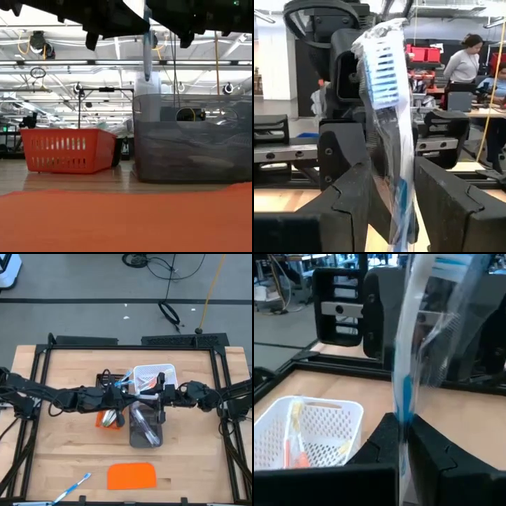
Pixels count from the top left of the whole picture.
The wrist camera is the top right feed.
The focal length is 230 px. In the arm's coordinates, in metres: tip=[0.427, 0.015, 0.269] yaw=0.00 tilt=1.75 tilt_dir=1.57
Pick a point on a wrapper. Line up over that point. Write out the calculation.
Wrapper: at (390, 126)
Spot straight below the gripper: (391, 165)
Error right in the picture ~ -0.001 m
Error up in the picture ~ -0.004 m
Picture right, in the arm's axes = (cos(yaw), sin(yaw)) = (cos(0.00), sin(0.00)) = (1.000, 0.000)
Picture up, in the arm's axes = (-sin(yaw), cos(yaw)) = (0.000, 1.000)
Move = error right * picture right + error up * picture up = -0.001 * (1.000, 0.000) + (-0.004) * (0.000, 1.000) = (-0.001, -0.004) m
New position = tip + move = (0.427, 0.015) + (-0.001, -0.004) = (0.426, 0.011) m
Length of the move = sqrt((-0.001)**2 + (-0.004)**2) = 0.004 m
Lined up to begin with (within 0.02 m)? 0.004 < 0.02, so yes
